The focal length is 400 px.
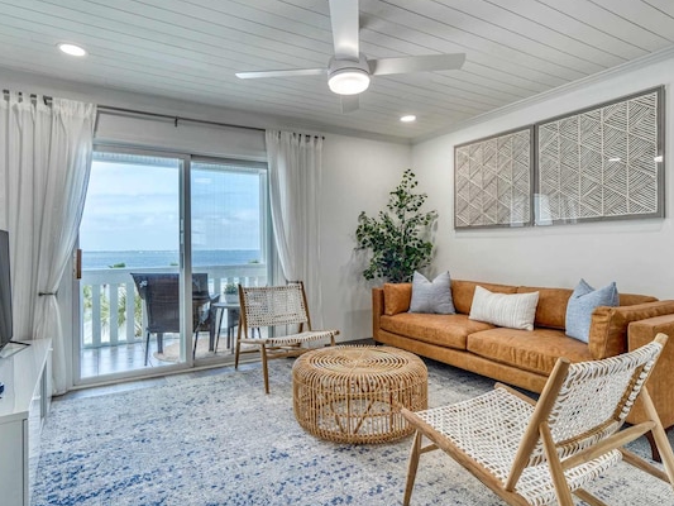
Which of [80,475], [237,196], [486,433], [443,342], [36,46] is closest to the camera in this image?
[486,433]

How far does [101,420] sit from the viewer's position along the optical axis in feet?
8.69

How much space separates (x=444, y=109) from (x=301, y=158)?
1.52m

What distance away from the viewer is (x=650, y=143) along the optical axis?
2.83 meters

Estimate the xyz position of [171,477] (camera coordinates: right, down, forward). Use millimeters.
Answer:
(-832, 1127, 1995)

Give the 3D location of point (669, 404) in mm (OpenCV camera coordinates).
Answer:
(1807, 821, 2163)

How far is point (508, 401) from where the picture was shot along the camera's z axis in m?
1.87

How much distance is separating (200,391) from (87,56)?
2.59 metres

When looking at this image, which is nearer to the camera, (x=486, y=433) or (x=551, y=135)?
(x=486, y=433)

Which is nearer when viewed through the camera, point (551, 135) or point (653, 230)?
point (653, 230)

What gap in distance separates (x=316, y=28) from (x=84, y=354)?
10.5ft

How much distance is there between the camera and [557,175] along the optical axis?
3.43 metres

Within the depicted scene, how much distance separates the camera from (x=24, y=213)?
117 inches

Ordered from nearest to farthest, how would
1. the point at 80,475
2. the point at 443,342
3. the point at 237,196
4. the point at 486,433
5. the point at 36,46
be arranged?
the point at 486,433, the point at 80,475, the point at 36,46, the point at 443,342, the point at 237,196

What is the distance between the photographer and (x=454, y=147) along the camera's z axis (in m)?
4.42

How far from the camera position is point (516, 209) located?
377 centimetres

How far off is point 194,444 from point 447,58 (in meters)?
2.59

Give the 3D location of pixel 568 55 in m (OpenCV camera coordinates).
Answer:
(1.63, -1.39, 2.80)

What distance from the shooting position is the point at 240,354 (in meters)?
3.99

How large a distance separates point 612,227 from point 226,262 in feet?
11.0

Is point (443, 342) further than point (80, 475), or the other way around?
point (443, 342)

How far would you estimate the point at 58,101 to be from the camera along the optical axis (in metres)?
3.09

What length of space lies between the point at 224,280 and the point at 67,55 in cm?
217
